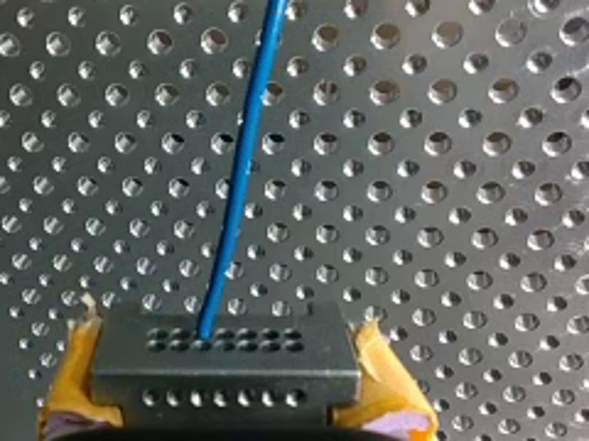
How far off is the dark grey connector at column 222, row 356 from whoever took this picture? Round it.
Somewhere near 5 in.
Roughly how far is the point at column 533, row 415 from the point at column 33, row 86 in the actual scene? Round it.
Best guess: 10 in.
Estimate depth: the point at column 33, row 86. Round it.
Depth: 11 in.
Where along the depth axis is the point at column 514, row 40, counting from the camera? Round it.
Estimated at 10 in.
please estimate depth for the point at column 533, row 415
Round it.
Close to 13 in.
How far is the point at column 104, row 45 from where the picture was taken? Round it.
Approximately 11 in.
Taking depth into account, what's the distance between the point at column 514, row 40 and the dark grey connector at column 222, row 356? Round it.
approx 7 in
